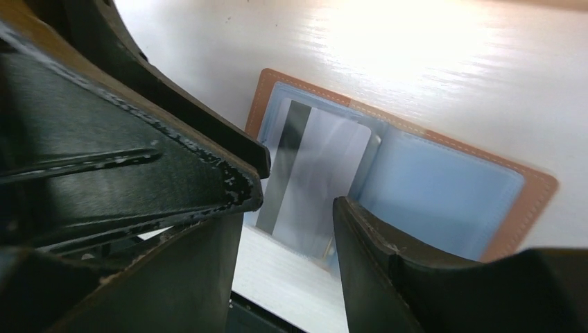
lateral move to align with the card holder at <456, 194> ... right 8.5 centimeters
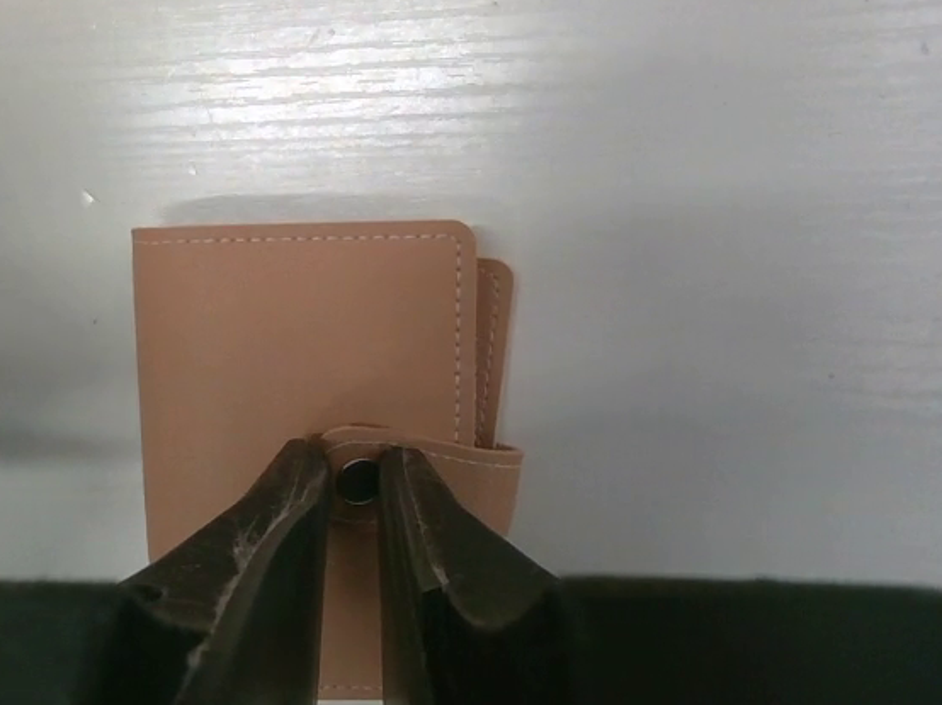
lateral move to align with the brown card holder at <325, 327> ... left 0.6 centimeters
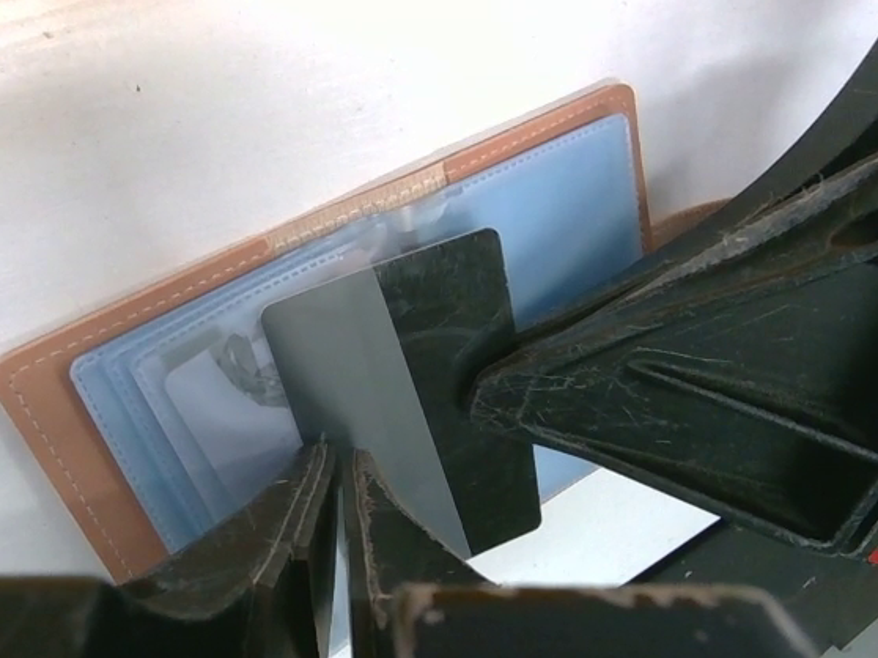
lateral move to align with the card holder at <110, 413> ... left 4.4 centimeters
